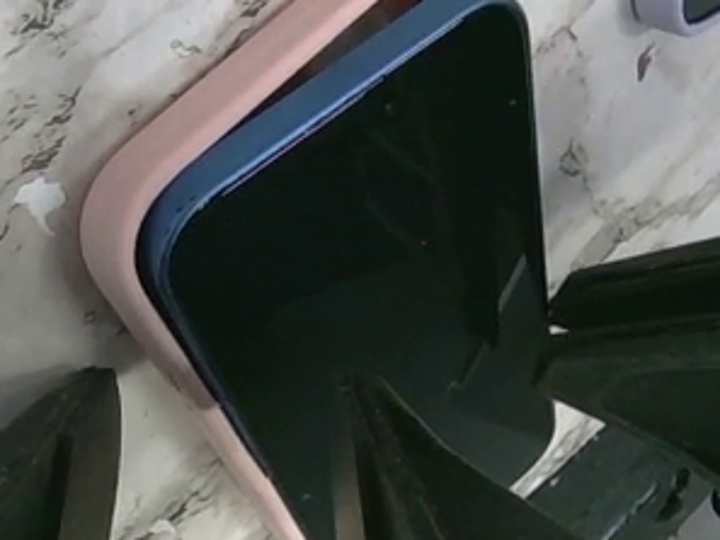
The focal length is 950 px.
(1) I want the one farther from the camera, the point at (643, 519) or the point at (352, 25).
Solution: point at (643, 519)
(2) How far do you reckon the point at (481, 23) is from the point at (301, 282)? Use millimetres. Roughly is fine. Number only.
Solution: 47
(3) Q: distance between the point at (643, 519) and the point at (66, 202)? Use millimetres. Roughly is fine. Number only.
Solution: 346
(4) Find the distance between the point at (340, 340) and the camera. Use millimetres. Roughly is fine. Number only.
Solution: 160
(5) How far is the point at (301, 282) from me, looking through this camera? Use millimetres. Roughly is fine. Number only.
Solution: 146
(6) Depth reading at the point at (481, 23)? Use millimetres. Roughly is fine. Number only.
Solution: 145
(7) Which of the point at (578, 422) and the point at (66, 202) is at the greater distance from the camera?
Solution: point at (578, 422)
